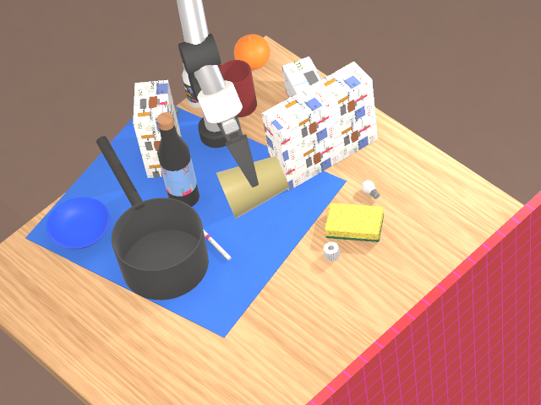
the bottle at pixel (176, 163) depth (m): 3.14
the sponge at pixel (354, 222) camera depth (m): 3.15
viewer distance to the pot at pixel (156, 240) (m): 3.20
lens-to-pixel (122, 214) distance (m): 3.13
the bulb at pixel (369, 189) distance from viewpoint (m): 3.20
pixel (113, 165) depth from viewpoint (m): 3.19
